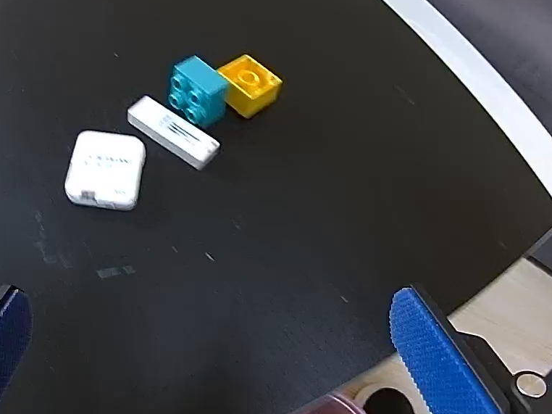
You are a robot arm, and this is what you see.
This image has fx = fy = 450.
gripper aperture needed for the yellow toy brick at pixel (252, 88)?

About 4.0 cm

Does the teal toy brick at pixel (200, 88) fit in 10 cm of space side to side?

Yep

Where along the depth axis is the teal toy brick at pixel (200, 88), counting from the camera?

About 26.8 cm

